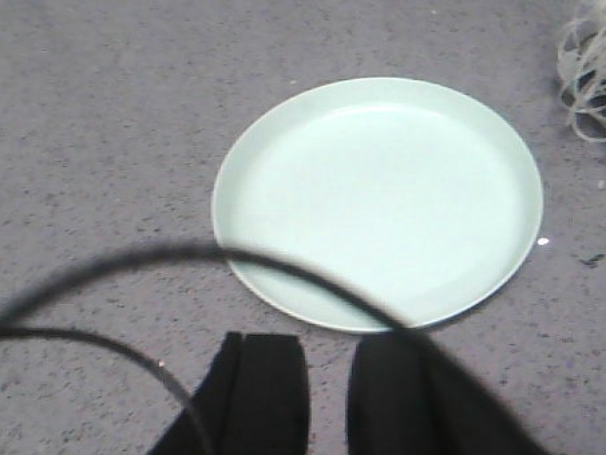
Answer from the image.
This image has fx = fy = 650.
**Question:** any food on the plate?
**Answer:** No, there's no food on it.

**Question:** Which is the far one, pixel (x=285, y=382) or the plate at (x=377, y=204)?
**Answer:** the plate at (x=377, y=204)

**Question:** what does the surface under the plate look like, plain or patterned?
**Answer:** It's grey with lots of small light speckles.

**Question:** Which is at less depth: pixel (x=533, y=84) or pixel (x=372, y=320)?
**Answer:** pixel (x=372, y=320)

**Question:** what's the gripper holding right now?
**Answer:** It isn't holding anything; there's nothing gripped between the black fingers.

